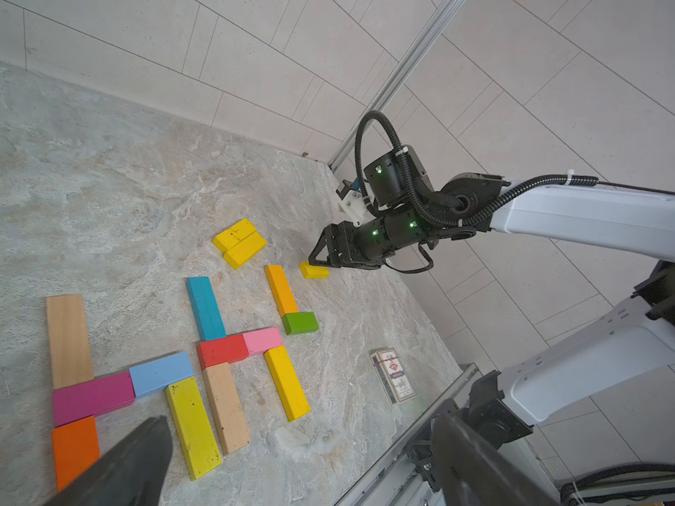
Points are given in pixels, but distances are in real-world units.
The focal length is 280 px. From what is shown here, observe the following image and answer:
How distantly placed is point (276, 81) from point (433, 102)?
43.9cm

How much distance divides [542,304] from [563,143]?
0.329 metres

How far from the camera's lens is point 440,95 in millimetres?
828

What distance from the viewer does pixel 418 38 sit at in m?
0.826

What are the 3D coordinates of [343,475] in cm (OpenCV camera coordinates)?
(0.6, 27.3, 36.1)

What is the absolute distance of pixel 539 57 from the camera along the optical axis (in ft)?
2.305

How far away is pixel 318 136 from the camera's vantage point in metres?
0.889

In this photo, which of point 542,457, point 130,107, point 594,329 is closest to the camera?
point 594,329

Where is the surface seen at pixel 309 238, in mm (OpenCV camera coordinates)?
(-67, -28, 632)

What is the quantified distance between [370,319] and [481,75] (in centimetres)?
63.5

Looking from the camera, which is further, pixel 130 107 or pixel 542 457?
pixel 542 457

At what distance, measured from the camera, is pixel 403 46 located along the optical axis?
0.820 meters

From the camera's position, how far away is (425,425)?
0.500 m

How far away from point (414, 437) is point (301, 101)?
2.475ft

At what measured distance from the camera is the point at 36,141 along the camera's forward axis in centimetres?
33.7

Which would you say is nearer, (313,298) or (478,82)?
(313,298)

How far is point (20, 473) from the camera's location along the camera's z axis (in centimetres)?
17.5

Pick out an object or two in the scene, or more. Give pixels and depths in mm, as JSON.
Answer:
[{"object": "orange block", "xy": [74, 448], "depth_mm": 199}]
